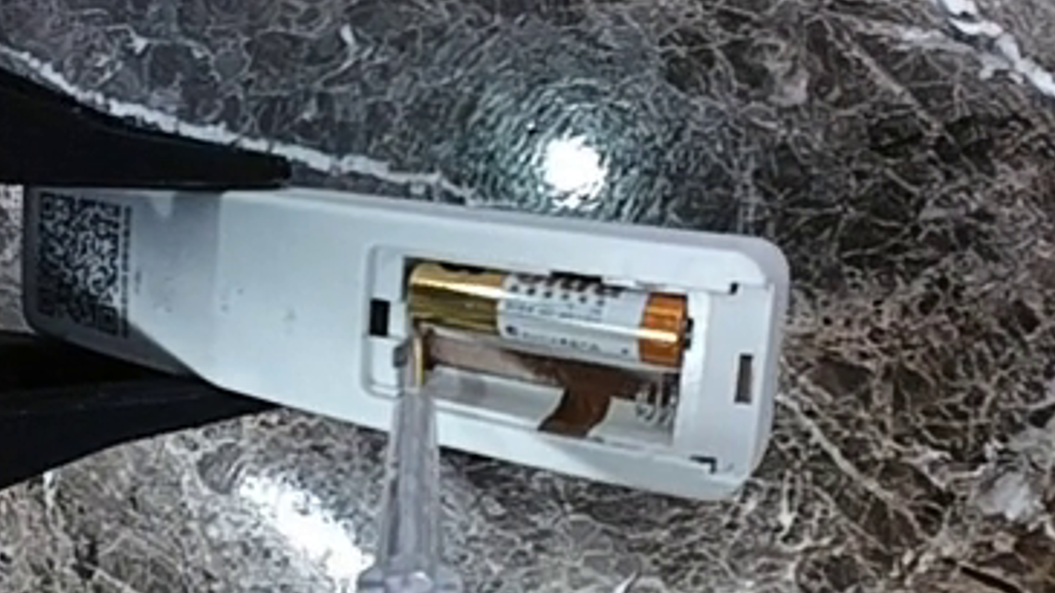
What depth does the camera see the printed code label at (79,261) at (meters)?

The printed code label at (79,261) sits about 0.185 meters away.

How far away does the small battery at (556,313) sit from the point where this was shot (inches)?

Close to 5.4 inches.

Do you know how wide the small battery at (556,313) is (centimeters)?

Around 1.1 centimeters, I'd say.

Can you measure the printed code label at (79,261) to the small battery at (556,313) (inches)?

My estimate is 3.8 inches.

